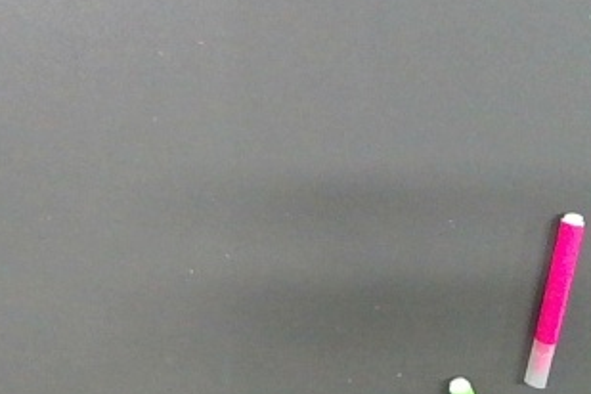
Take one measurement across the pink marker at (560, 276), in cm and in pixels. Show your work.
Real size ≈ 13.4 cm
Edges: (535, 387), (574, 215)
Apparent size = sqrt((574 - 535)^2 + (387 - 215)^2) = 176 px
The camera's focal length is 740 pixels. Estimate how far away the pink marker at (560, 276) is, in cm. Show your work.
Distance = focal length * real size / apparent size = 740 * 13.4 / 176 = 56.3 cm
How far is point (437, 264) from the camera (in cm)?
53.4
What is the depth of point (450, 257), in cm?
53.2
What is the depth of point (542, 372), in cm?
54.7
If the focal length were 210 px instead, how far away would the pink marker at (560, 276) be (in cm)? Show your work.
Distance = focal length * real size / apparent size = 210 * 13.4 / 176 = 16.0 cm
